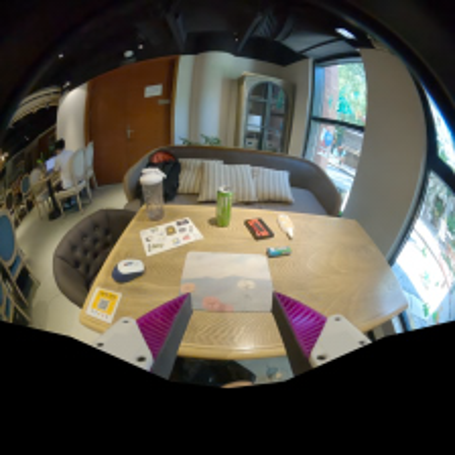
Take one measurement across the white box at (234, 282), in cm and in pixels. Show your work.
True size: about 25.7 cm
Edge pixels: (181, 282), (271, 282)
Size in the image = 271 - 181 = 90 px
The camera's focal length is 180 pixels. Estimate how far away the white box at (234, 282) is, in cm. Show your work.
Depth = focal length * true size / size in the image = 180 * 25.7 / 90 = 51.4 cm
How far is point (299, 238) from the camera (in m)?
0.680
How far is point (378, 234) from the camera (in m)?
0.953
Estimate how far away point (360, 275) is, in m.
0.510
